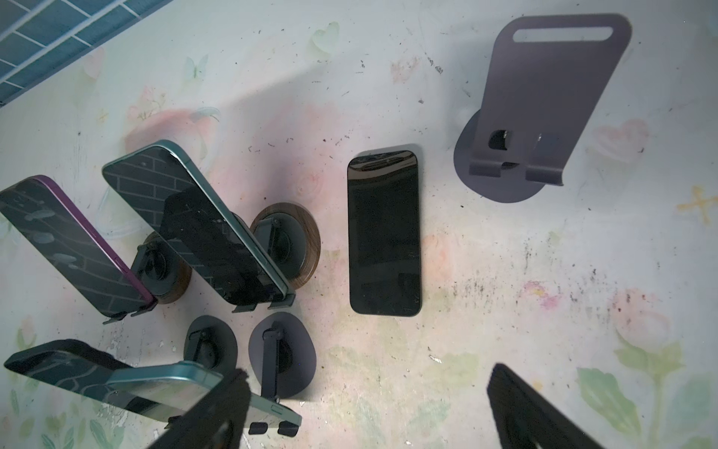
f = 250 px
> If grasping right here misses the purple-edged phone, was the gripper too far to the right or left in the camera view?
right
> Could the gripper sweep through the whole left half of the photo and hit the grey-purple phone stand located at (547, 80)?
no
